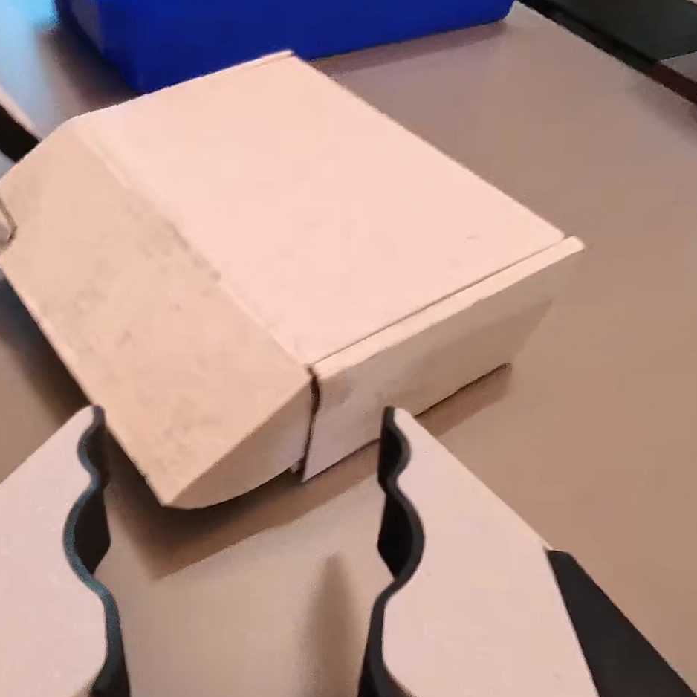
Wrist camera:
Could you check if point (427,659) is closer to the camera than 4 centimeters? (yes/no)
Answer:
no
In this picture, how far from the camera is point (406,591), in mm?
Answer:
approximately 80 millimeters
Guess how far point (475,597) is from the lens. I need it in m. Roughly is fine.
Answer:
approximately 0.08 meters
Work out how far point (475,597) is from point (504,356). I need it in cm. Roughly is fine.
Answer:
approximately 16 centimeters
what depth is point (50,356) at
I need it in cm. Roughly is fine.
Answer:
approximately 22 centimeters
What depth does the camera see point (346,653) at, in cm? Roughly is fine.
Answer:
approximately 16 centimeters
